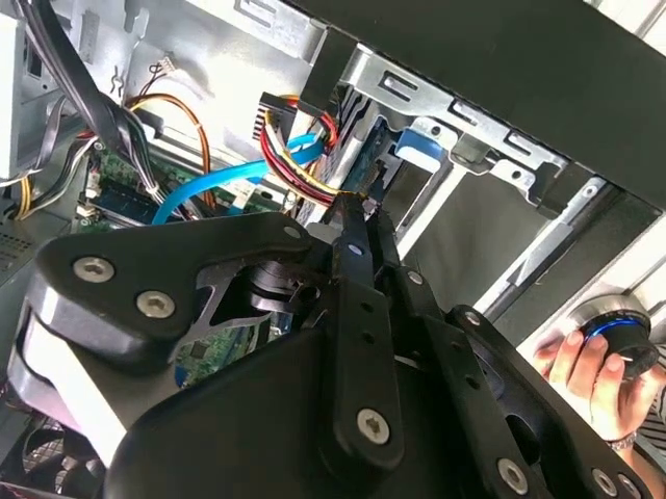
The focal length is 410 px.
4cm — is point [53, 406] closer than that to the camera? Return a boolean.
false

closer to camera: point [220, 284] or point [381, 281]?
point [220, 284]

point [444, 29] vs point [626, 383], which is further away
point [626, 383]

What's the depth of point [626, 51] in this frame in centimeters? Roughly is fine. Leave out the unit.
12

Find the distance between point [585, 414] and the camera. Use centimeters. Roughly is fine. Leave out the unit.
38

Point [585, 414] and point [444, 29]: distance in centimeters? Roughly is fine. Leave out the unit.
41

Find the distance between point [381, 281] and point [53, 406]. Use centimeters. Roughly is fine. Leave out the unit.
9

